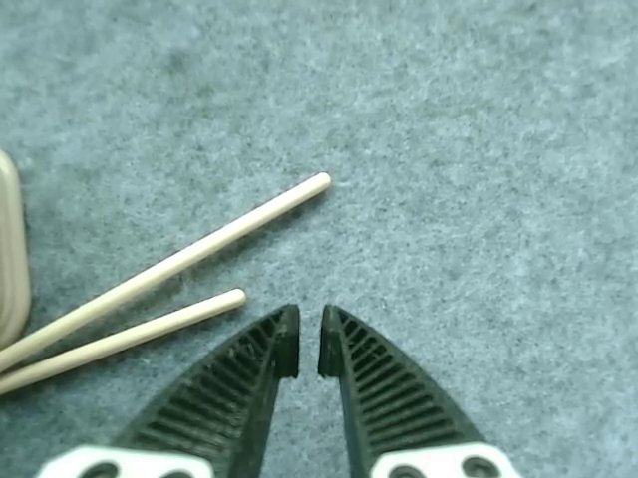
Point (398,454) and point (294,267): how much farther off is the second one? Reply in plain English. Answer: Point (294,267) is more remote from the camera than point (398,454) by 14.3 cm.
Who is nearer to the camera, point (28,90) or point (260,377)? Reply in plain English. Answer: From the camera's viewpoint, the closer of point (28,90) and point (260,377) is point (260,377).
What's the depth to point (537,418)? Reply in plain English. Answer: The depth of point (537,418) is 21.2 cm.
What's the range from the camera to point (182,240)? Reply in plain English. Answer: By my estimate, point (182,240) is 21.9 cm from the camera.
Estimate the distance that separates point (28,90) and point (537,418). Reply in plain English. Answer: The distance from point (28,90) to point (537,418) is 29.5 cm.
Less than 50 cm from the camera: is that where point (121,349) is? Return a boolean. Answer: True
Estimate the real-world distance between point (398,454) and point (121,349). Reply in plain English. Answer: The estimated distance from point (121,349) to point (398,454) is 16.1 cm.
